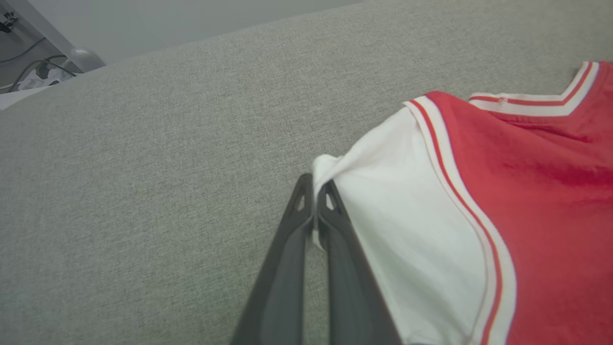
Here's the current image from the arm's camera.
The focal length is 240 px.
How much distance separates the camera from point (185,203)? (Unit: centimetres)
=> 15.8
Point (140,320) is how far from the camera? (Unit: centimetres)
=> 13.2
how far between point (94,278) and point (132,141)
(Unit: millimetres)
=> 100
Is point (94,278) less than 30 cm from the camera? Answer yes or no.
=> Yes.
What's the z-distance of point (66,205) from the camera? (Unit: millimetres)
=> 163
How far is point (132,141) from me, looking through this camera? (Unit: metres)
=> 0.182
